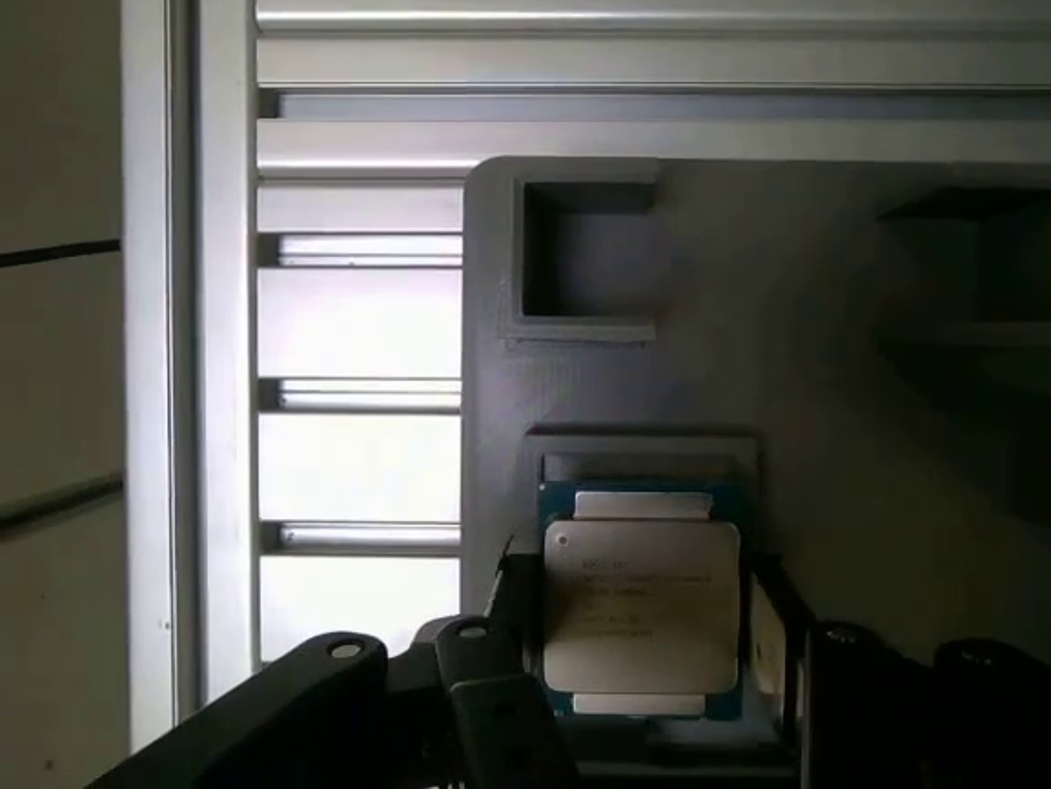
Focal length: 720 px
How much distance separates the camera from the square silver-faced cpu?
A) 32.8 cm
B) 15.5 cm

B)

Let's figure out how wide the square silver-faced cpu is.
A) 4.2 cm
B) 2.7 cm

A)

